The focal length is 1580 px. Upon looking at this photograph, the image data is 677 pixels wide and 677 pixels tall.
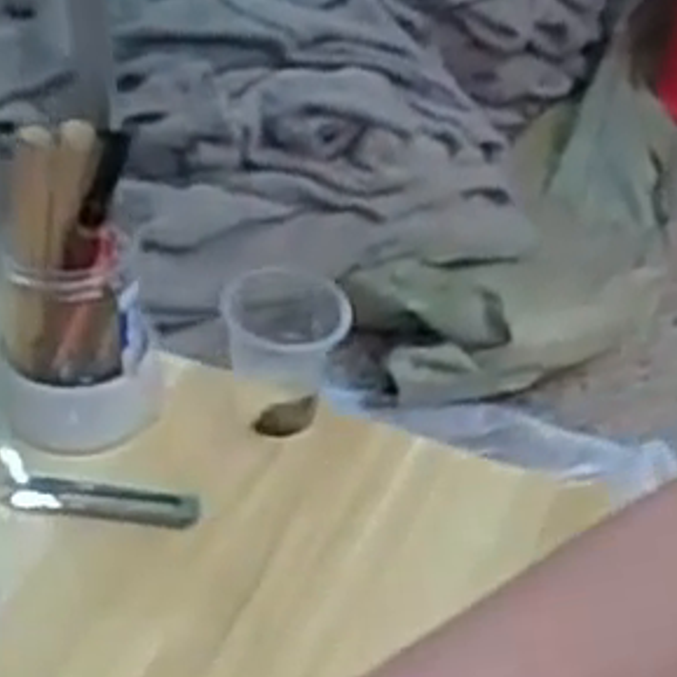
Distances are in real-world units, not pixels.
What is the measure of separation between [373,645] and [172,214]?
1255 millimetres

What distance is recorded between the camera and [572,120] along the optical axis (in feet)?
7.624

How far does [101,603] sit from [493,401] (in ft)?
3.800

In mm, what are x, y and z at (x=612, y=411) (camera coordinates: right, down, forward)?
(332, 89, 1934)

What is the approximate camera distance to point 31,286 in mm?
786

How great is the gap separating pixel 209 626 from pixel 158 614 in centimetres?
2.6

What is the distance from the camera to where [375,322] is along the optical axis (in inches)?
77.41

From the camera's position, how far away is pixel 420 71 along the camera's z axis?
2.187m

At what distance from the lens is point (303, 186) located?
6.512ft

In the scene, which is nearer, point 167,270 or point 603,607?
point 603,607

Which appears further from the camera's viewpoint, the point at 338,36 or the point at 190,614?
the point at 338,36

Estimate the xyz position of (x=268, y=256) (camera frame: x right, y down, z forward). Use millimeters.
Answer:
(-86, -100, 1950)

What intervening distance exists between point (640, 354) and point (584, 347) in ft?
0.262

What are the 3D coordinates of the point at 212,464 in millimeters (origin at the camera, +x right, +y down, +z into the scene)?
(-66, 66, 822)

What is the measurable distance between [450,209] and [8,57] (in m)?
0.737

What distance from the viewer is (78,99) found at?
95.10 inches

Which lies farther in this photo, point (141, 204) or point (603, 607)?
point (141, 204)

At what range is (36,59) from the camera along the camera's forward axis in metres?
2.354

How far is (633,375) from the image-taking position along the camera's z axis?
6.459ft

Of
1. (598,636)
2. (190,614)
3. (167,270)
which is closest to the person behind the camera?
(598,636)

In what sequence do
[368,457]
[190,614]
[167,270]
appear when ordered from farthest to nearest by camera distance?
[167,270] → [368,457] → [190,614]

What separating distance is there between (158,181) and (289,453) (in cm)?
120.4

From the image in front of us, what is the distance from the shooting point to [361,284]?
1961 millimetres
